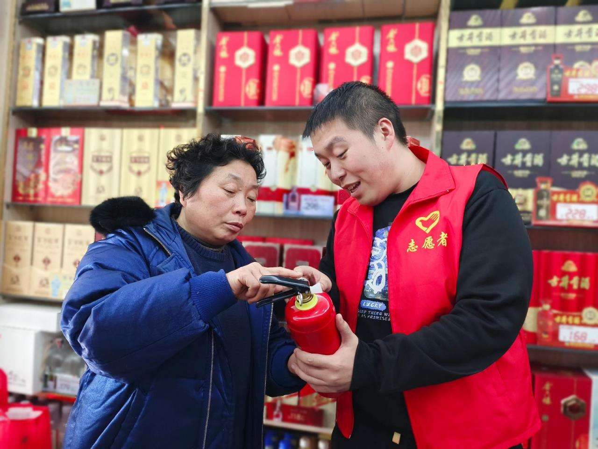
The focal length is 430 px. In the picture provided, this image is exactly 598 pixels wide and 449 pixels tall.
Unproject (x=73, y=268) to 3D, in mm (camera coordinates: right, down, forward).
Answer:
(-1276, 247, 2457)

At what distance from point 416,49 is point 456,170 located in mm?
1221

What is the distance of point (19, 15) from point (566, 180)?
3.11m

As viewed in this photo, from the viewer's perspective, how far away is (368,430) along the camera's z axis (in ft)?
3.81

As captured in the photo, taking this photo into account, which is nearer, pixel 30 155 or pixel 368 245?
pixel 368 245

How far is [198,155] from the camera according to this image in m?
1.24

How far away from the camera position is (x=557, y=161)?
77.5 inches

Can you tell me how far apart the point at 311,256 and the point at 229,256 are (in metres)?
0.88

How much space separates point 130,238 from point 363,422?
31.0 inches

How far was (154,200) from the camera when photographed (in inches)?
94.5

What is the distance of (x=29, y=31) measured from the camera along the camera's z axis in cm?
266

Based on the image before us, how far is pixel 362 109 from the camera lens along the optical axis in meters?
1.15

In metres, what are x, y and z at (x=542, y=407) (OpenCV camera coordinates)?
(1.09, 0.82, 1.94)

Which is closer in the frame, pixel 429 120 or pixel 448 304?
pixel 448 304

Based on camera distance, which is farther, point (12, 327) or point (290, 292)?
point (12, 327)

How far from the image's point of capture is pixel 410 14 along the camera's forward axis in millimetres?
2404

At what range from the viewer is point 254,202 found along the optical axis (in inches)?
51.2

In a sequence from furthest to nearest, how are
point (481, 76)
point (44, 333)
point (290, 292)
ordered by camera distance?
1. point (44, 333)
2. point (481, 76)
3. point (290, 292)

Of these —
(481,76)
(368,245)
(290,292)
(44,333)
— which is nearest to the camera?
(290,292)

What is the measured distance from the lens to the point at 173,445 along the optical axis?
3.45 feet

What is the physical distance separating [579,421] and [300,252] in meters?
1.46

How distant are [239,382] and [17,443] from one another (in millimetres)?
1173

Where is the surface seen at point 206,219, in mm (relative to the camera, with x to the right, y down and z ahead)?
(-256, -15, 1198)
